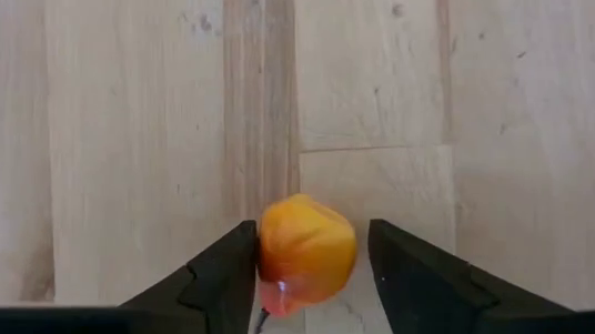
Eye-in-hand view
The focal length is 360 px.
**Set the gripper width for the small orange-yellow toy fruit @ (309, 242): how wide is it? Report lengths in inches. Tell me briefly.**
Around 1.0 in, I'd say.

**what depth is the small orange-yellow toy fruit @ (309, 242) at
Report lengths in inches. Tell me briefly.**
Looks like 3.7 in.

